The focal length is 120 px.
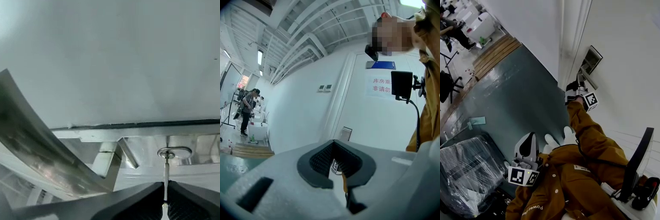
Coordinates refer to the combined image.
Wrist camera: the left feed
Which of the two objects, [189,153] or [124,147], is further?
[124,147]

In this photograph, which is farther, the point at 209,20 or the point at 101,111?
the point at 101,111

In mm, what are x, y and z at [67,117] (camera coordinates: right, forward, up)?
(-53, 161, -9)

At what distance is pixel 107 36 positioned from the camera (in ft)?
0.287

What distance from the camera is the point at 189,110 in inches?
3.59

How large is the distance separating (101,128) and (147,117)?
5.9 cm

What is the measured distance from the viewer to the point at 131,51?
87 mm

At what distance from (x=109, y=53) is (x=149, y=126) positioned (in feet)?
0.248

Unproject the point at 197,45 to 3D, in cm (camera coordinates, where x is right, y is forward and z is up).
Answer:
(5.4, 6.3, 4.7)

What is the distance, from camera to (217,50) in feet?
0.187

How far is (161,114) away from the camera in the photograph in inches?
4.17

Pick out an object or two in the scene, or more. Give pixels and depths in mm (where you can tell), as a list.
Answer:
- door lock [167,153]: 128 mm
- lever handle [31,136]
- key [166,181]

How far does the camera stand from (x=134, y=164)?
159 millimetres

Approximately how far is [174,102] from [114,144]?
0.314 ft

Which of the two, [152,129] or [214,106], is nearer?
[214,106]

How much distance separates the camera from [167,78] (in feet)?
0.281

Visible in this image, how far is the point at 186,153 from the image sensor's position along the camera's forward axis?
0.389 ft

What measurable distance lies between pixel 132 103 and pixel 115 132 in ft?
0.146
